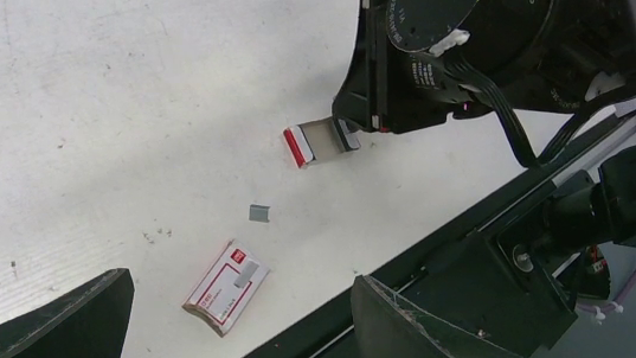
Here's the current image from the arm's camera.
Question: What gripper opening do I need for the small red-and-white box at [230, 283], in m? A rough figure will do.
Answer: Approx. 0.04 m.

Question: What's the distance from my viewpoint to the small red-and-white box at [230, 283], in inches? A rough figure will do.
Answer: Approx. 14 in.

